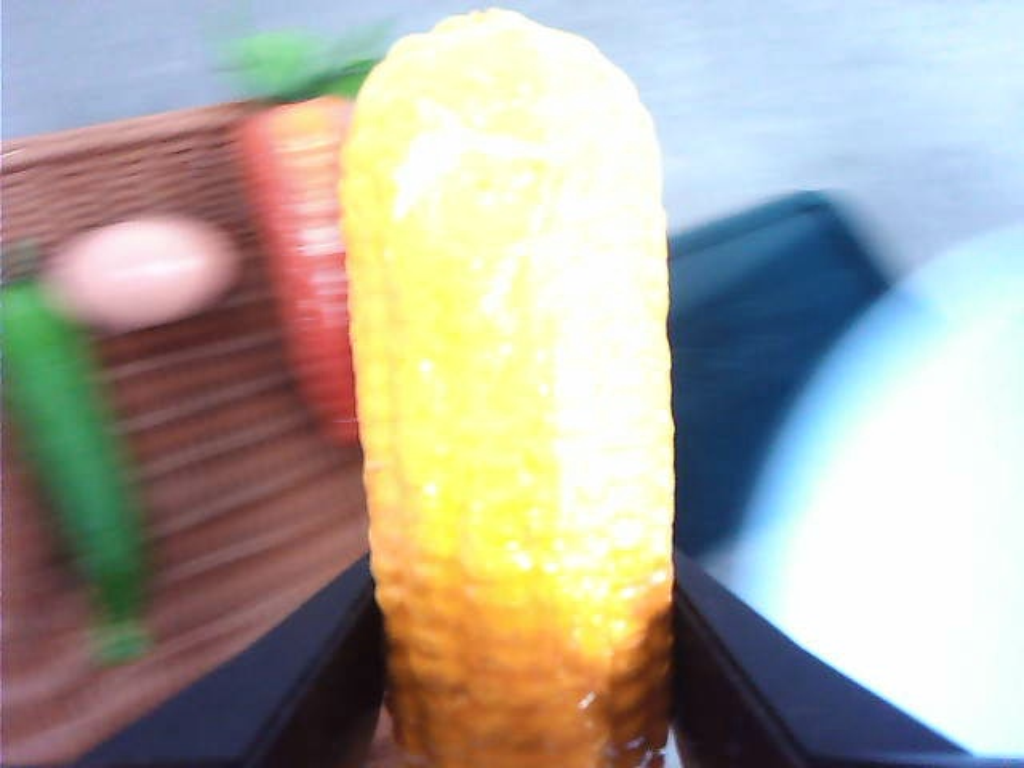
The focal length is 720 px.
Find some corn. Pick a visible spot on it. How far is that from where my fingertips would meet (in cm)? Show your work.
Where the fingertips would meet: pixel (529, 559), depth ≈ 12.3 cm
Corn: pixel (512, 386), depth ≈ 8.2 cm
Forward = object depth - fingertip depth = 8.2 - 12.3 = -4.1 cm
Right of the fingertips ≈ -0.2 cm
Down from the fingertips ≈ -2.9 cm
Total distance = √(forward² + right² + down²) = √((-4.1)² + (-0.2)² + (-2.9)²) = 5.0 cm
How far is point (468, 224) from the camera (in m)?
0.08
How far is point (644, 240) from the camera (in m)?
0.09
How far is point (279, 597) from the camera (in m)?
0.29
